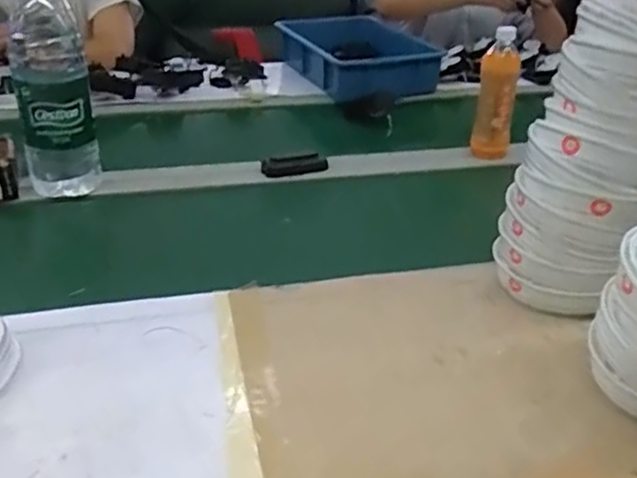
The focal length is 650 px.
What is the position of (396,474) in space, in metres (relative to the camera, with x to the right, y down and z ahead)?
(0.066, 0.200, 0.560)

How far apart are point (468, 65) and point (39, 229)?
3.397ft

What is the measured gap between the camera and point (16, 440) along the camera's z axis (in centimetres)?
58.5

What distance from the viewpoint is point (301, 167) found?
107.5 centimetres

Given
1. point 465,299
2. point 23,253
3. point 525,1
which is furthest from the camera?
point 525,1

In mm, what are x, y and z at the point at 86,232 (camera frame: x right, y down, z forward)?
(-361, -10, 1014)

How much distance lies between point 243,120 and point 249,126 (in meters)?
0.019

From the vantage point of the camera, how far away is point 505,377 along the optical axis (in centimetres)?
66.0

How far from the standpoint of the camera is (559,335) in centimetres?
73.0

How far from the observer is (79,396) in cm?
63.9

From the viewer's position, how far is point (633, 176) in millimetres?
668

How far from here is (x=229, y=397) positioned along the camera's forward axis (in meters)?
0.632

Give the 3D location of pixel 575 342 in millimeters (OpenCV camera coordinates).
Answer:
(282, 113, 720)

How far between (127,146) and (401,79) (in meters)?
0.604

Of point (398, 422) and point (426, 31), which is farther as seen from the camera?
point (426, 31)

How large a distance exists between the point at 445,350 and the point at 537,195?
199 millimetres

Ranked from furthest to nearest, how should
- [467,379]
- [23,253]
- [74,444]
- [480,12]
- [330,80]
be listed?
1. [480,12]
2. [330,80]
3. [23,253]
4. [467,379]
5. [74,444]

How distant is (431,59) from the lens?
1392mm

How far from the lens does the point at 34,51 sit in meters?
0.893

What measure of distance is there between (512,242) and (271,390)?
12.70 inches

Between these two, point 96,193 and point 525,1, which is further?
point 525,1

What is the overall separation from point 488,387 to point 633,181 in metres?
0.257

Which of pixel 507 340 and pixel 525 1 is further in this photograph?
pixel 525 1
